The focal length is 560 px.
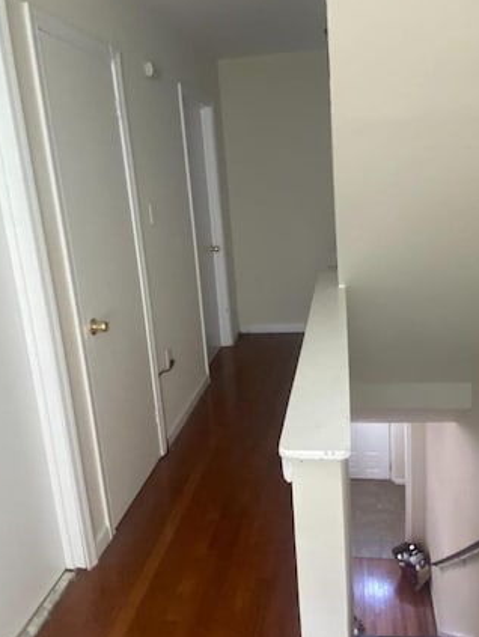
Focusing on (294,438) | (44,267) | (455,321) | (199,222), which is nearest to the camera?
(294,438)

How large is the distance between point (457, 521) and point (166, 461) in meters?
2.17

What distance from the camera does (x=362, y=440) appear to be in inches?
228

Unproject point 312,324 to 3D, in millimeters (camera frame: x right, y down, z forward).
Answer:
(296, 23, 2219)

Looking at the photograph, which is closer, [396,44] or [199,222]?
[396,44]

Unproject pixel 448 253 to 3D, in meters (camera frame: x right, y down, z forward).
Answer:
(0.85, -0.26, 2.23)

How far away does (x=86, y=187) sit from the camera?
225 cm

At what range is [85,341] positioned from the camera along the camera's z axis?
7.19 feet

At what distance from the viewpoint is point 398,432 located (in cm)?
572

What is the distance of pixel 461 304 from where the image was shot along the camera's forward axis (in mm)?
2591

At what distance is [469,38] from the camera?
1368 millimetres

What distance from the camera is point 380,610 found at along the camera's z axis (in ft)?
14.4

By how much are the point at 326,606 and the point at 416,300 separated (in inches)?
61.8

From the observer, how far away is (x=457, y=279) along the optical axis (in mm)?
2391

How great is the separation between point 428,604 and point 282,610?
3.20 meters

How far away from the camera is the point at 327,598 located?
137 centimetres

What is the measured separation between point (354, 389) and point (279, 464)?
2.90ft

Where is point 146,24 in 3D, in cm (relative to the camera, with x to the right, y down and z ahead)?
(-47, -154, 294)

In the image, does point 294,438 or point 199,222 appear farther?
point 199,222

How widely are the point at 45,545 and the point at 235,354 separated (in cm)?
264

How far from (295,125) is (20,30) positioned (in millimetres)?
2988

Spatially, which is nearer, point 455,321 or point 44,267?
point 44,267

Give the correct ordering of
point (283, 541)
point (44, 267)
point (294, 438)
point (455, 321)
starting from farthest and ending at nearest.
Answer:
1. point (455, 321)
2. point (283, 541)
3. point (44, 267)
4. point (294, 438)
